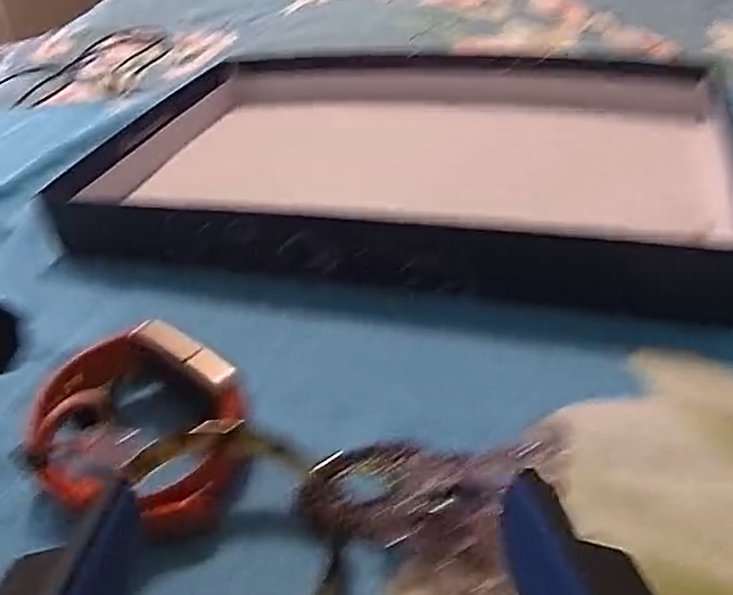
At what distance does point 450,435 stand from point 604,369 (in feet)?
0.176

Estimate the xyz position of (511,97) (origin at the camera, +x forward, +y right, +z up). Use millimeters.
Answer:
(370, 81, 110)

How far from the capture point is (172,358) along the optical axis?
0.202 metres

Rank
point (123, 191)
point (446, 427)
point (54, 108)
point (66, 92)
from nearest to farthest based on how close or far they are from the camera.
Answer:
point (446, 427) → point (123, 191) → point (54, 108) → point (66, 92)

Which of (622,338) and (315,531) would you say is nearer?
(315,531)

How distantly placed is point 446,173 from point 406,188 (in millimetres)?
22

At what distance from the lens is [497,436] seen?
191 mm

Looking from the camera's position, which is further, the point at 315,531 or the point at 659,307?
the point at 659,307

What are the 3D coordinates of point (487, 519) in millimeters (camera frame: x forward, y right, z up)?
(154, 28, -51)

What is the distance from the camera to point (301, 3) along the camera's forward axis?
94.1cm

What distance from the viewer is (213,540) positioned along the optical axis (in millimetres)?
174

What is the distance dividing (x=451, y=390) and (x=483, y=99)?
0.222 meters

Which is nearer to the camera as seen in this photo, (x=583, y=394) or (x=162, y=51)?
(x=583, y=394)

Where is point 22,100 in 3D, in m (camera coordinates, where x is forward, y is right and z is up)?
(0.868, -0.477, 0.280)

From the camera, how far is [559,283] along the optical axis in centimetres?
22.3

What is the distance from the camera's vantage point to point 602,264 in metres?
0.213

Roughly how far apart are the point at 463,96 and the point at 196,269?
18.9 cm

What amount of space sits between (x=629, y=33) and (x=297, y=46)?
1.212ft

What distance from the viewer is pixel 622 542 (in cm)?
15.5

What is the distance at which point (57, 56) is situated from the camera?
1.049 meters

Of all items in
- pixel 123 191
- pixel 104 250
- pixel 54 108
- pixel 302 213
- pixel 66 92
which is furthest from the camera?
pixel 66 92

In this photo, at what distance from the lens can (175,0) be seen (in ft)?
4.010

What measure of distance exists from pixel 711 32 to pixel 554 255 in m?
0.750
